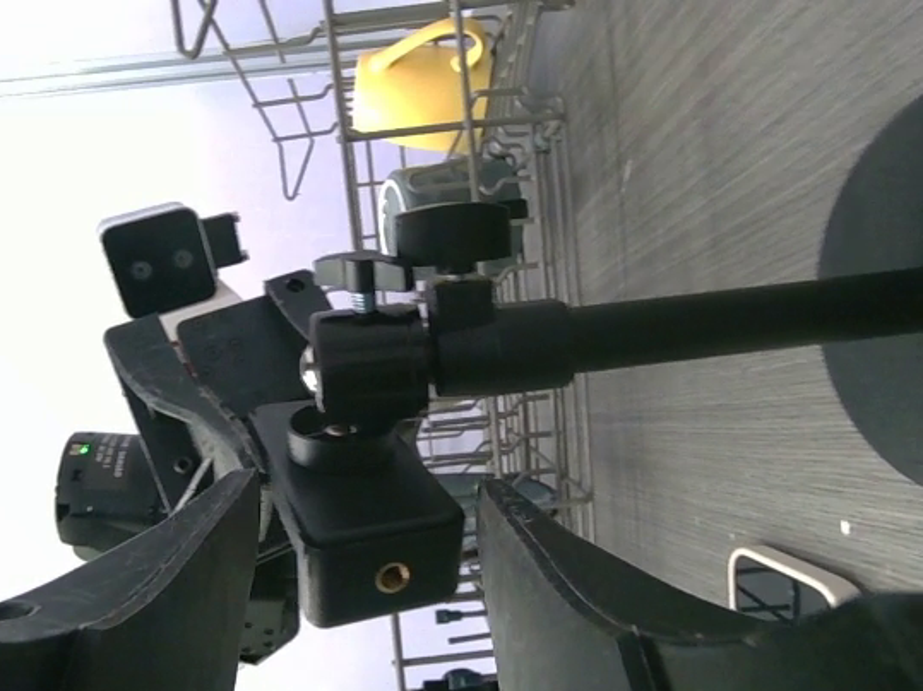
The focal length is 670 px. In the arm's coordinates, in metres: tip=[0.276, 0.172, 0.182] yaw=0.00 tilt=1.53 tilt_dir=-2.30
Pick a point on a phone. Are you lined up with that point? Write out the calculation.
Phone: pixel (776, 585)
Where the gripper would land, going straight down: (365, 490)
Offset right in the image ≈ 0.077 m
Offset up in the image ≈ -0.106 m
Image right, in the arm's axes = (cos(yaw), sin(yaw)) = (cos(0.00), sin(0.00)) = (1.000, 0.000)
Image up, in the arm's axes = (-sin(yaw), cos(yaw)) = (0.000, 1.000)
Move = offset right × image right + offset up × image up = 0.077 × (1.000, 0.000) + (-0.106) × (0.000, 1.000) = (0.077, -0.106) m
Target = tip + move = (0.276, 0.172) + (0.077, -0.106) = (0.353, 0.066) m
Distance to move = √(0.077² + (-0.106)²) = 0.131 m
Lined up (within 0.02 m)? 0.131 ≥ 0.02, so no
